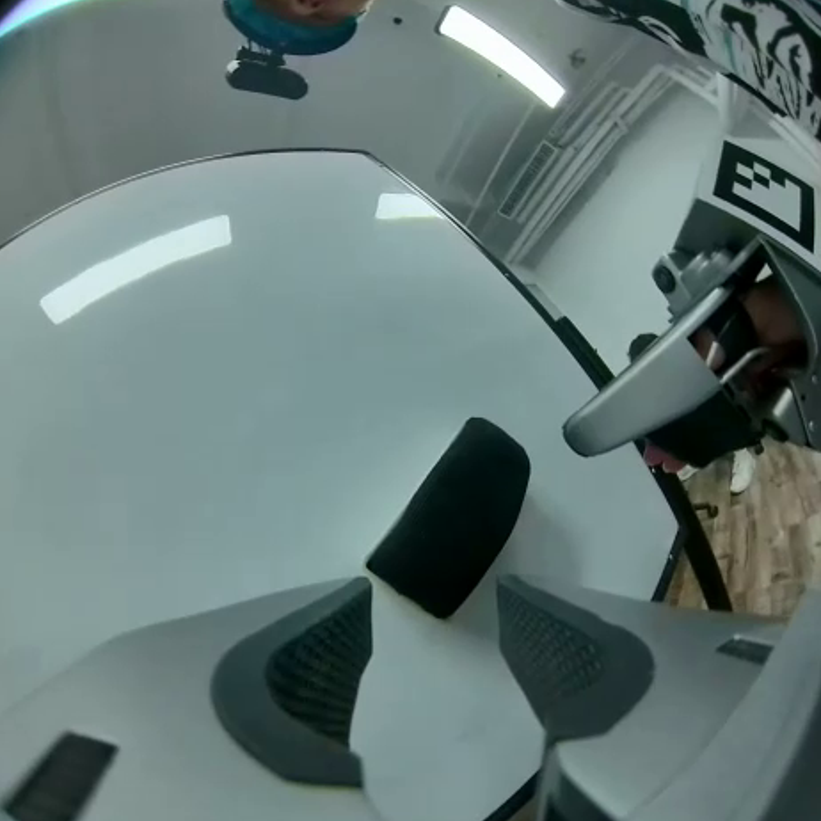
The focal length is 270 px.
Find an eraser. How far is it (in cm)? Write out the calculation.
Position in the image: (452, 518)
Edges: (419, 489), (501, 548)
Size in the image = √((501 − 419)² + (548 − 489)²) = 101 px
Real size ≈ 5.2 cm
Depth = focal length × real size / size in the image = 270 × 5.2 / 101 = 13.9 cm
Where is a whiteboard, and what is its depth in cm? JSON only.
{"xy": [191, 400], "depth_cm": 12.8}
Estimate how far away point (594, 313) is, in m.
2.614
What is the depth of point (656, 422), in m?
0.101
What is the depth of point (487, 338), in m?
0.247
